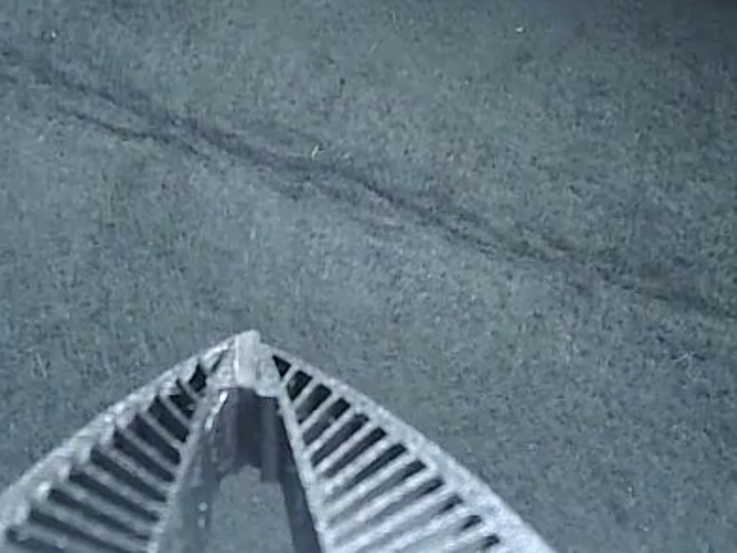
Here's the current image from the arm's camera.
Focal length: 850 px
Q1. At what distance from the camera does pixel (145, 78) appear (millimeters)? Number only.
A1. 208

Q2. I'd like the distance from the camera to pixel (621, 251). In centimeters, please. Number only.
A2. 21.6

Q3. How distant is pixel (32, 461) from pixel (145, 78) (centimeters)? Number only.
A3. 9.5

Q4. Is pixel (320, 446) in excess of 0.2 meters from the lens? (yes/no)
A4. no

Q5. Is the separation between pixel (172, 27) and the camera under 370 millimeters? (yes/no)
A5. yes

